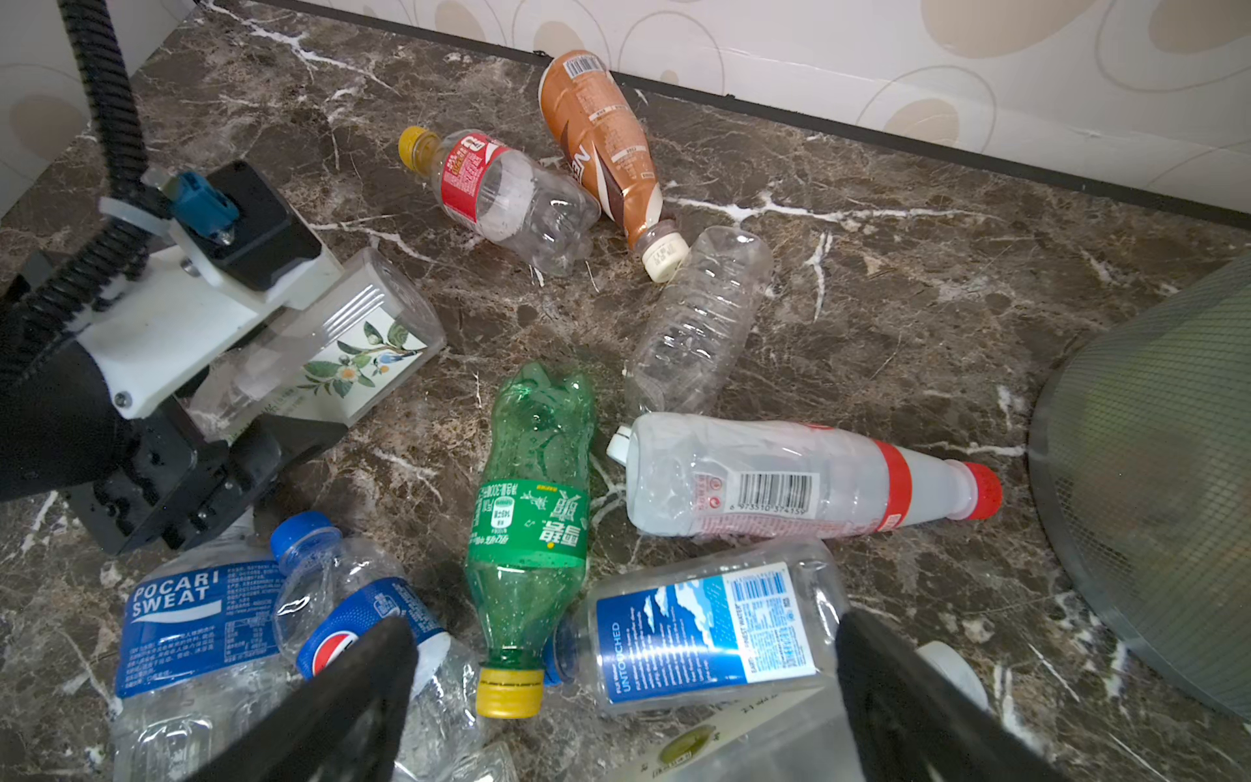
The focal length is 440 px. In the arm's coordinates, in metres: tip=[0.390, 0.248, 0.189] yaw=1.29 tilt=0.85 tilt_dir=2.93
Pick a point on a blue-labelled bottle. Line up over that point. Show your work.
Blue-labelled bottle: pixel (704, 636)
Going straight down, the gripper lands at: (639, 602)
Error right in the picture ~ 0.028 m
Error up in the picture ~ -0.012 m
Picture right, in the arm's axes = (cos(yaw), sin(yaw)) = (cos(1.29), sin(1.29)) = (0.277, 0.961)
Picture up, in the arm's axes = (-sin(yaw), cos(yaw)) = (-0.961, 0.277)
Move = error right * picture right + error up * picture up = 0.028 * (0.277, 0.961) + (-0.012) * (-0.961, 0.277) = (0.019, 0.024) m
Target = tip + move = (0.390, 0.248) + (0.019, 0.024) = (0.409, 0.272) m
Distance to move = sqrt(0.019**2 + 0.024**2) = 0.031 m
Lined up already (within 0.02 m)? 0.031 >= 0.02, so no
